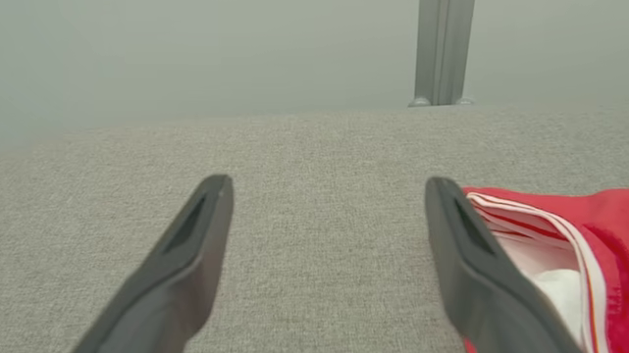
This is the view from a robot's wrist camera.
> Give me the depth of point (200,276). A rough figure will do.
About 82 mm from the camera.
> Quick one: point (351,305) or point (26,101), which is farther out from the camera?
Point (26,101).
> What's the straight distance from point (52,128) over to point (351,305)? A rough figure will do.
approx 722 mm
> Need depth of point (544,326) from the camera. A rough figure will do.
Point (544,326) sits about 72 mm away.
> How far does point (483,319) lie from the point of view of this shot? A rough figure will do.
81 mm from the camera.
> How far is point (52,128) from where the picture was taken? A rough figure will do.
I'd estimate 790 mm.
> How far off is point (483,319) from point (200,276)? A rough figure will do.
Roughly 48 mm.
